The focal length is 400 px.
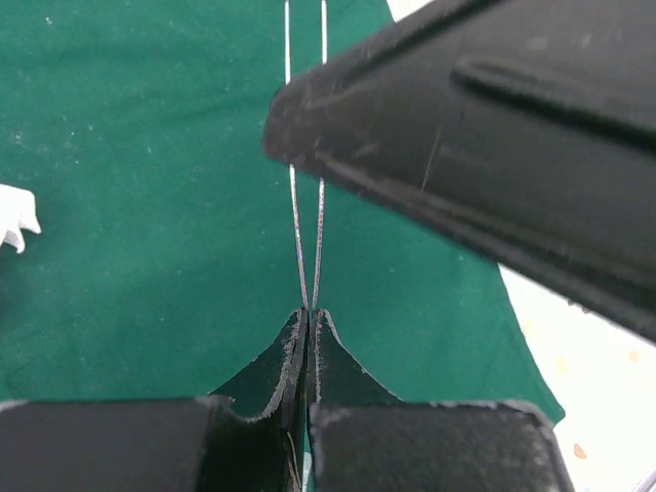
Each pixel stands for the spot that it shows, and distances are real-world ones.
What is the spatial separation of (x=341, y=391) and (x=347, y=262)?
0.577ft

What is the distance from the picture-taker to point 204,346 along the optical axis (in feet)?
0.693

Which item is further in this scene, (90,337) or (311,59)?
(311,59)

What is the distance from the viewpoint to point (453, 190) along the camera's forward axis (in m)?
0.064

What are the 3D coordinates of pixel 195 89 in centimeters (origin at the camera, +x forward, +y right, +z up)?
(22.5, -7.9, 9.1)

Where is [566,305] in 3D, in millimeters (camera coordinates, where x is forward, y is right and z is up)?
(333, 195, -48)

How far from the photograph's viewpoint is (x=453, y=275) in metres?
0.283

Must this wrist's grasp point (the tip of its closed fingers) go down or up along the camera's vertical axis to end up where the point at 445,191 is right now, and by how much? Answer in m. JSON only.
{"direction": "up", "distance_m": 0.034}

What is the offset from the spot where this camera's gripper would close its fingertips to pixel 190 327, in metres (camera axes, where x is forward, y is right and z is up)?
(0.061, -0.068, -0.017)

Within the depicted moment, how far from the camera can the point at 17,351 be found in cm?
17.8

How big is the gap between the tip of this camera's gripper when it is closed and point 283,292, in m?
0.087

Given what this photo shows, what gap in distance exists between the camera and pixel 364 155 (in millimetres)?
68

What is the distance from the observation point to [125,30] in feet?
0.701

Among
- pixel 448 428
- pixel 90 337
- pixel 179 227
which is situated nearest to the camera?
pixel 448 428

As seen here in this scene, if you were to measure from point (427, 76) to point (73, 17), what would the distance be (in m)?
0.226

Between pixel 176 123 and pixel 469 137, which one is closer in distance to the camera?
pixel 469 137

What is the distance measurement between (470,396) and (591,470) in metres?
0.147

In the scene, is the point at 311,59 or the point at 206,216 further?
the point at 311,59

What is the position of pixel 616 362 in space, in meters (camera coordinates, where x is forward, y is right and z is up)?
(0.352, 0.251, -0.101)

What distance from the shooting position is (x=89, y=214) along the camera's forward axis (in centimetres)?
19.7

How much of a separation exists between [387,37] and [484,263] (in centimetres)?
25.9

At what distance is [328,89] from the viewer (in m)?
0.069

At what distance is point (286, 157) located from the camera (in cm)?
7.3

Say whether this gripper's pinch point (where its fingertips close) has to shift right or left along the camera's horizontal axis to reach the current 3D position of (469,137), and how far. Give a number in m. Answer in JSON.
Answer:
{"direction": "right", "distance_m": 0.029}

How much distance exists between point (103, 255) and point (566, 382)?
1.132 ft

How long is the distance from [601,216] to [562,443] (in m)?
0.330

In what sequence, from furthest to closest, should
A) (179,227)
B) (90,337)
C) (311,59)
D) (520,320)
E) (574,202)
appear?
(520,320) > (311,59) > (179,227) > (90,337) > (574,202)
